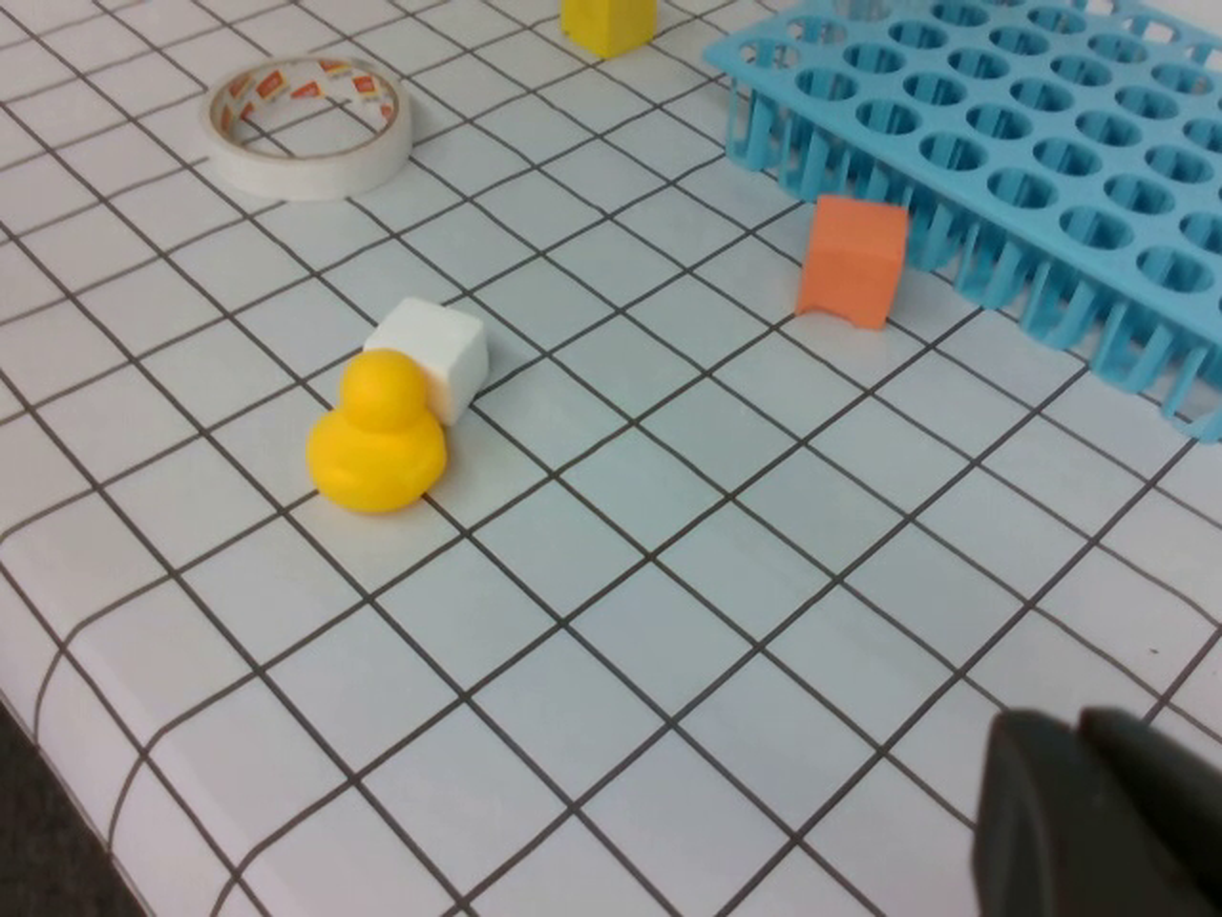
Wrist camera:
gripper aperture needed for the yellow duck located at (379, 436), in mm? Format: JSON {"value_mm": 42}
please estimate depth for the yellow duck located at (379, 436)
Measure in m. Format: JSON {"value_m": 0.385}
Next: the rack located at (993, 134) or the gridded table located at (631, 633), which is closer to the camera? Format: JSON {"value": "gridded table"}
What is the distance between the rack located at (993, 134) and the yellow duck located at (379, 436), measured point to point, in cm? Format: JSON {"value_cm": 30.7}
